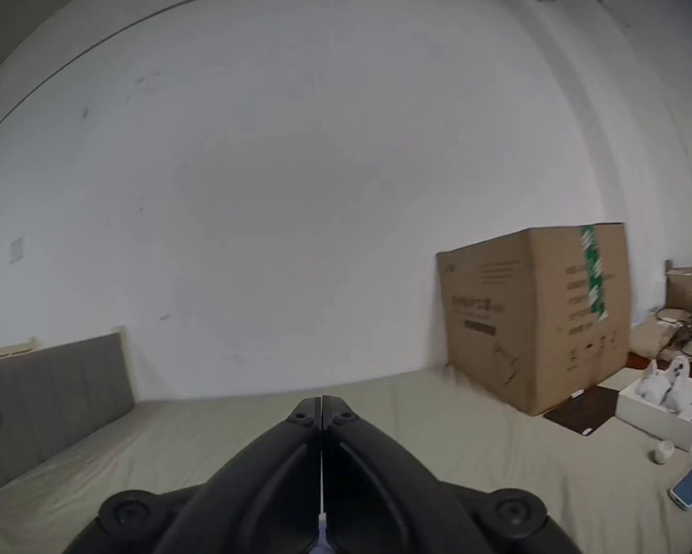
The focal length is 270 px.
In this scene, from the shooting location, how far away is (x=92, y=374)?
2.412 ft

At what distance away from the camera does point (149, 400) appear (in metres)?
1.02

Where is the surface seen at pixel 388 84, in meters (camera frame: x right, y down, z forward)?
(0.245, -1.005, 1.210)

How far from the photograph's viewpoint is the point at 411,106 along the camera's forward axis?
3.986ft

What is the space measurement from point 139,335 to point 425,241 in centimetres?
142.2

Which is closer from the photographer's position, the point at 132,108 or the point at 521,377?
the point at 521,377

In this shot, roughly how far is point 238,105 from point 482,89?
1367mm

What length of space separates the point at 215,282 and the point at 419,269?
2.944ft

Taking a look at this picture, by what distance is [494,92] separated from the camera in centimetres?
126.3

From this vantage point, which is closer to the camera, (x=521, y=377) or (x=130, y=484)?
(x=130, y=484)

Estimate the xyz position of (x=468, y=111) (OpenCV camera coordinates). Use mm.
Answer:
(688, -898, 1243)

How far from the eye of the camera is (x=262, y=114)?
1.15 metres

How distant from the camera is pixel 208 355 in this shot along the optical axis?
3.554ft

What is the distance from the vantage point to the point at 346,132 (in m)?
1.18

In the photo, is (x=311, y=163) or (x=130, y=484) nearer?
(x=130, y=484)

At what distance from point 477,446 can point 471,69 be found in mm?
1858

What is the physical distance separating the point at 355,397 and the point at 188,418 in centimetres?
65.0

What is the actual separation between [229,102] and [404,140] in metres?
0.89

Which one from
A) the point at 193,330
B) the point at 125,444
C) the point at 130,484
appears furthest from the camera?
the point at 193,330

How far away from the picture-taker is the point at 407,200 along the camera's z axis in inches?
47.23

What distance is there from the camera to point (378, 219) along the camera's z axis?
1.18 m

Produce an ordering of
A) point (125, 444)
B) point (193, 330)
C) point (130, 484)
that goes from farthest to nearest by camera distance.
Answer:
1. point (193, 330)
2. point (125, 444)
3. point (130, 484)

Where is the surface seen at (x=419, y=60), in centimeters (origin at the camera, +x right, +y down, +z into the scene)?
(44.8, -123.3, 122.8)
